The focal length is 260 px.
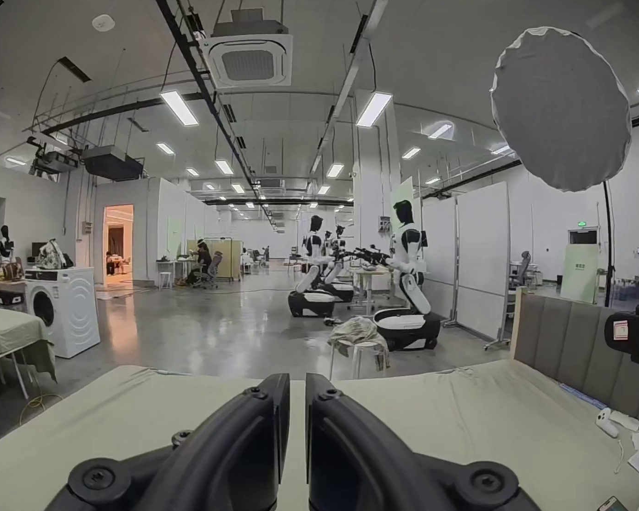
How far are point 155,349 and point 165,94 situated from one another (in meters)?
3.572

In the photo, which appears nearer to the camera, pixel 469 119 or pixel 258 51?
pixel 258 51

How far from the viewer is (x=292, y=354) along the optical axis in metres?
2.449

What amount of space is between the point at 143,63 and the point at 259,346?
6.080 meters

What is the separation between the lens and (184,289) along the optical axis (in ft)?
19.870

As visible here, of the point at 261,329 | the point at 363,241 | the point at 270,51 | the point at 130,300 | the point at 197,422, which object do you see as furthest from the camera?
the point at 363,241

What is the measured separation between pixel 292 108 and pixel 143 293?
6240mm

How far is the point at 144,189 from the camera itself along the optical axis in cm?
605.3

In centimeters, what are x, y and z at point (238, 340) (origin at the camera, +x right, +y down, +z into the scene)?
(-91.8, 97.6, 279.5)

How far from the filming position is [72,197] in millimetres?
4834

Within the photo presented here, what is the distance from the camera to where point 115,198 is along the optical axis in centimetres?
585.8

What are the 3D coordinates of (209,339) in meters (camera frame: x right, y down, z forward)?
(-1.274, 0.974, 2.756)

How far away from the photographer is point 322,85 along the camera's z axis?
18.898 feet

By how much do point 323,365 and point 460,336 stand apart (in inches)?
73.79

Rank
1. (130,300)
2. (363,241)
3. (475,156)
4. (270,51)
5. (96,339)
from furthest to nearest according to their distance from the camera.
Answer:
(475,156) > (363,241) > (130,300) > (270,51) > (96,339)

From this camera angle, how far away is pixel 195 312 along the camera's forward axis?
3920 millimetres

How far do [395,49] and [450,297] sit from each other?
15.931 feet

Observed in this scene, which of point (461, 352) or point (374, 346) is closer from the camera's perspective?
point (374, 346)

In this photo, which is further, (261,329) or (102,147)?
(102,147)

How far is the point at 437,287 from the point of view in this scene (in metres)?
3.829

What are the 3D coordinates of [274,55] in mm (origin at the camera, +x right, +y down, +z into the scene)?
(-468, -2314, 2417)

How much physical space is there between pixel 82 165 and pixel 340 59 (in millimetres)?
7194

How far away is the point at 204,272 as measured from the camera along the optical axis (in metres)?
6.701
